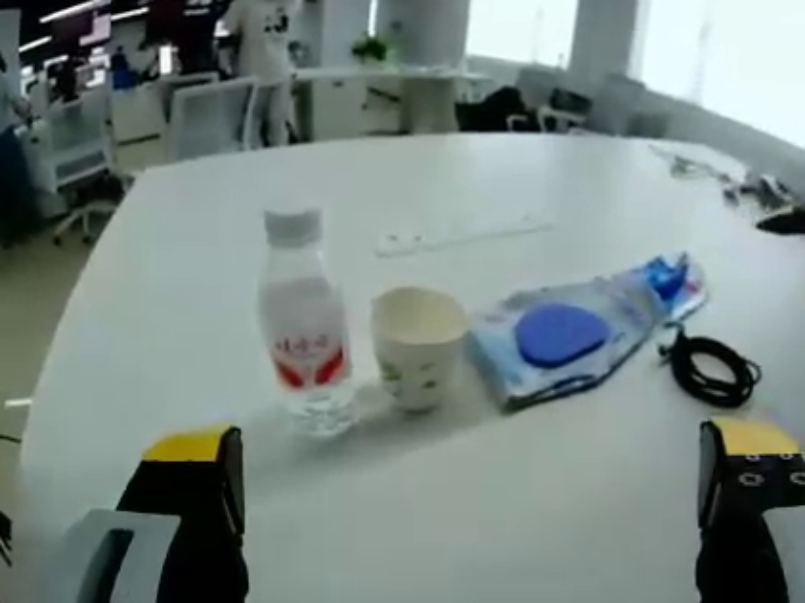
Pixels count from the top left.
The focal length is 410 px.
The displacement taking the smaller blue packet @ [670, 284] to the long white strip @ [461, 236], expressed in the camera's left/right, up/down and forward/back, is 27.0 centimetres to the left, 6.5 centimetres up and 10.9 centimetres forward.
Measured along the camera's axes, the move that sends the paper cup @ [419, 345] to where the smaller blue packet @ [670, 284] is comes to 30.3 centimetres to the right, 2.4 centimetres up and 20.9 centimetres forward.
